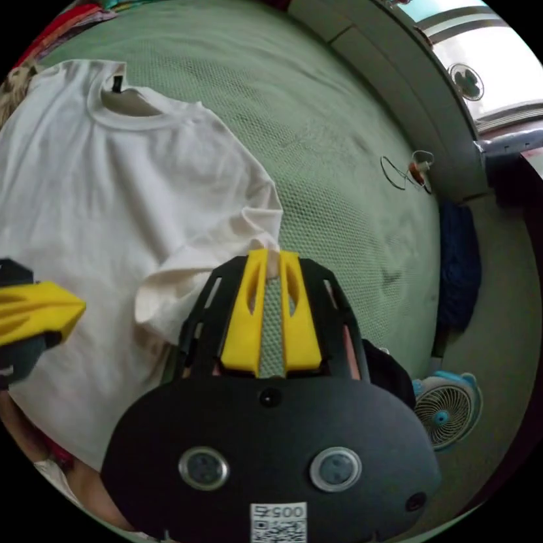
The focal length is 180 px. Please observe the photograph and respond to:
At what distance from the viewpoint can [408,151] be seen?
0.645 meters

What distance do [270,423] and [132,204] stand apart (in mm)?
214

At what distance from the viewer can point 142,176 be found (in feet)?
0.505

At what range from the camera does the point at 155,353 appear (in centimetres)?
15.4

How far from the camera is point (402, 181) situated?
1.667ft

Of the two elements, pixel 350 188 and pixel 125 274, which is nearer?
pixel 125 274

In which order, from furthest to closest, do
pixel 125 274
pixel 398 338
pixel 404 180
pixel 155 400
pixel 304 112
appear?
pixel 404 180, pixel 398 338, pixel 304 112, pixel 125 274, pixel 155 400

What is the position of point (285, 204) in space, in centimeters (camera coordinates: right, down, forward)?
(1.9, -9.2, 24.2)

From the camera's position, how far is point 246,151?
0.204 meters

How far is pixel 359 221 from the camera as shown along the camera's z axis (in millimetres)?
327

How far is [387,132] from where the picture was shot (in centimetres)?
53.1

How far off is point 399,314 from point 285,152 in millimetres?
457

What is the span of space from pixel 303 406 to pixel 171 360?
0.174 metres

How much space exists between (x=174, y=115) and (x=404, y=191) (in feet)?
2.257

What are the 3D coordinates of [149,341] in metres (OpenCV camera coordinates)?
(-0.121, 0.071, 0.152)

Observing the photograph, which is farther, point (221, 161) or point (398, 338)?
point (398, 338)

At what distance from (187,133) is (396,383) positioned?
1.354 feet

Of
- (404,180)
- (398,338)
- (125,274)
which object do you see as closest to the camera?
(125,274)

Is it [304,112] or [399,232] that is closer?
[304,112]

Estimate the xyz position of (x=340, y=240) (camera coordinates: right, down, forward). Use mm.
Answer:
(115, -51, 291)

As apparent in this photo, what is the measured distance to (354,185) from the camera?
1.107ft

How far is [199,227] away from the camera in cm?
18.4

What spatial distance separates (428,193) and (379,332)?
904mm
